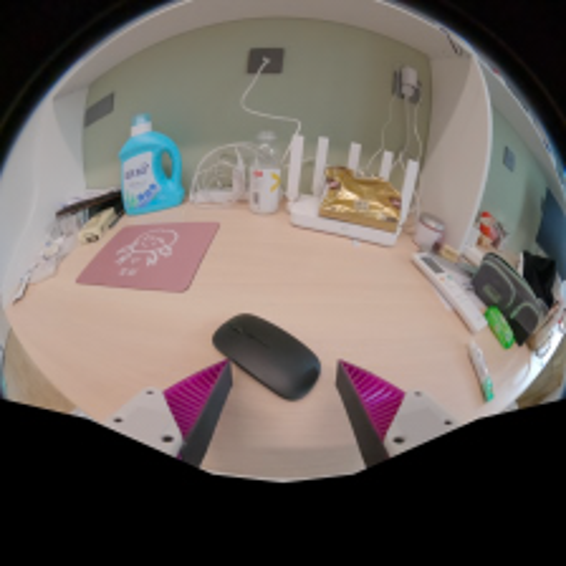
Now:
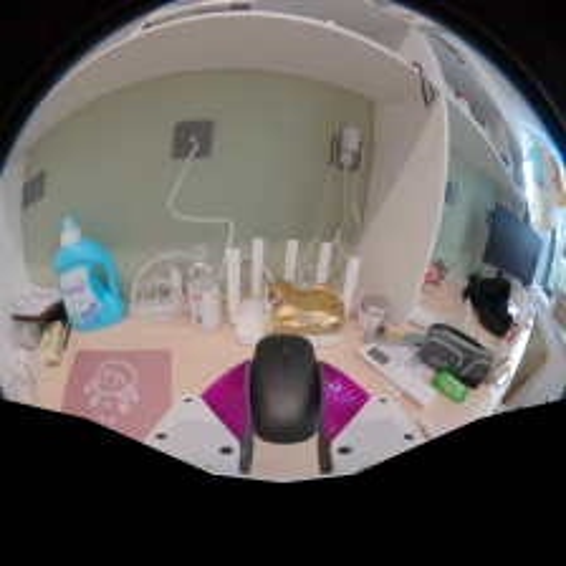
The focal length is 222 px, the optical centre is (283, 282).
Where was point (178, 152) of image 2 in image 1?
[251, 69]
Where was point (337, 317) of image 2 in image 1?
[393, 210]
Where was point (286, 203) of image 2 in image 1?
[352, 117]
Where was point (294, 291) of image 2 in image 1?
[352, 178]
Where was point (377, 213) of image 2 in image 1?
[438, 142]
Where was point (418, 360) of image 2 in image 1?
[470, 287]
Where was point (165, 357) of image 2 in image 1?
[212, 226]
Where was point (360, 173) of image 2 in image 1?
[419, 103]
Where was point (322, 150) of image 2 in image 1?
[384, 81]
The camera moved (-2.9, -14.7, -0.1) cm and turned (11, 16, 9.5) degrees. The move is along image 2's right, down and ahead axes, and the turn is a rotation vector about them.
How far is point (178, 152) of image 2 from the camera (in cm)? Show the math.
In image 1: (251, 69)
Lens distortion: too large to triangulate
Depth ≈ 38.3 cm
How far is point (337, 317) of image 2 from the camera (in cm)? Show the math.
In image 1: (393, 210)
Lens distortion: too large to triangulate
Depth ≈ 41.7 cm
